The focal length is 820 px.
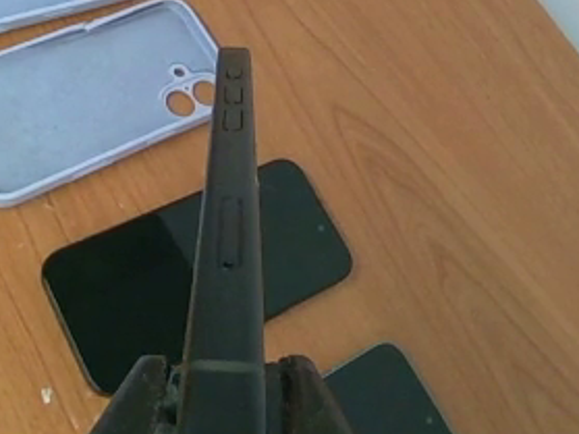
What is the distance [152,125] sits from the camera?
0.415 meters

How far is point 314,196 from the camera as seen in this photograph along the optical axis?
433mm

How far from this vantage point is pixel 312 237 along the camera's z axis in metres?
0.422

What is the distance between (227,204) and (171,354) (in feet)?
0.886

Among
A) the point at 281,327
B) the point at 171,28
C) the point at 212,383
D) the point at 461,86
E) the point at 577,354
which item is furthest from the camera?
the point at 461,86

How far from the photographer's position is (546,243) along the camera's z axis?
49.1cm

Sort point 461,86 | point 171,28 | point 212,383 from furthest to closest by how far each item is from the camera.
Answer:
point 461,86 → point 171,28 → point 212,383

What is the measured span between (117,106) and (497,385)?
0.799 feet

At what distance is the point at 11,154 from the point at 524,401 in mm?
290

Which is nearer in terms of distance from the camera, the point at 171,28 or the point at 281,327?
the point at 281,327

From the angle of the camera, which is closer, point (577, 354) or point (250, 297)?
point (250, 297)

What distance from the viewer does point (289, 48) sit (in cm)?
47.2

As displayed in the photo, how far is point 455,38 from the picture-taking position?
20.68 inches

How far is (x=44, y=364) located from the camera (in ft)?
1.177

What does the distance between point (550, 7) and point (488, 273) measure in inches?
8.63

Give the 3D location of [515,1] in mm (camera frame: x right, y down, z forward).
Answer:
(155, -149, 560)

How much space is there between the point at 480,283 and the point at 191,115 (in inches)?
7.21

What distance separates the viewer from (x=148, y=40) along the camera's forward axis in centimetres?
43.3

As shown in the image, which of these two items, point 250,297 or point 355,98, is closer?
point 250,297

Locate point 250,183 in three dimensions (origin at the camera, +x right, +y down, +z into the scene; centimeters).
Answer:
(-0.6, -0.5, 12.4)

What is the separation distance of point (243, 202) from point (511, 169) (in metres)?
0.410

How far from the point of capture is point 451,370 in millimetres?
437

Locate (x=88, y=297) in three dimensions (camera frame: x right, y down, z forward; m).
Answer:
(-0.092, 0.036, 0.371)
